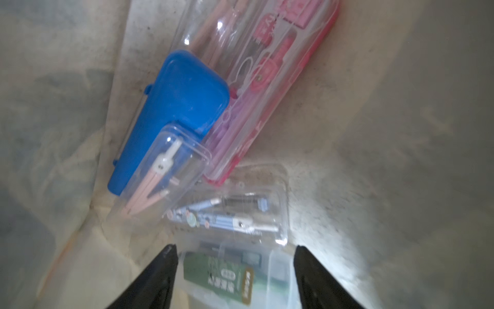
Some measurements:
Prompt: What depth would a depth sensor at the camera report for the pink plastic case near 256,40?
Response: 0.121 m

Prompt: how far left or right do the fingers have to go to be in line with the pink plastic case near 256,40
Response: right by 0.010 m

Prompt: Looking at the wrist camera feed, what's the up/down separation between the pink plastic case near 256,40 and the gripper's pointing line?
Response: up by 0.101 m

